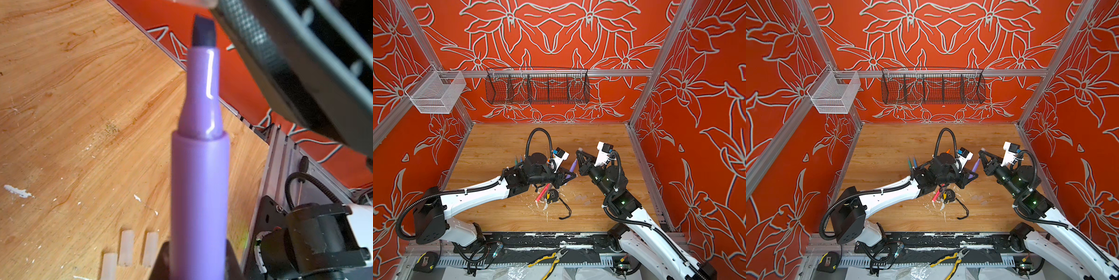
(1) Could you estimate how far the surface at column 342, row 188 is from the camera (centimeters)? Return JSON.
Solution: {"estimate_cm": 63.9}
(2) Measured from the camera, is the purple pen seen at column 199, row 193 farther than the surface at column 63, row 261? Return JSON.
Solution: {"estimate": false}
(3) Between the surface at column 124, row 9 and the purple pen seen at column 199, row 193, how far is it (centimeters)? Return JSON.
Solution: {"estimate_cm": 66.4}
